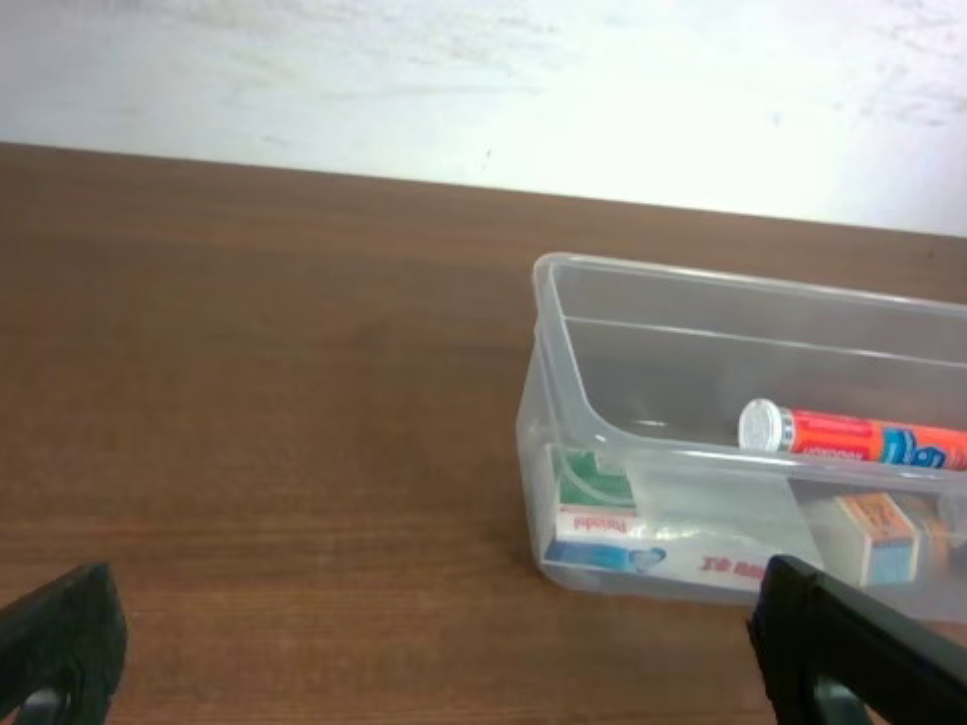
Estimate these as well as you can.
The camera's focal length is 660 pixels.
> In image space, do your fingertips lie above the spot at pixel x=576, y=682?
yes
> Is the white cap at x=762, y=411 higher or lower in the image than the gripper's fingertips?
higher
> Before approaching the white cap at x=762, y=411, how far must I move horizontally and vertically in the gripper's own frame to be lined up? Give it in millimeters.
right by 174 mm; down by 109 mm
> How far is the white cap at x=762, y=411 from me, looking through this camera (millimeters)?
357 mm
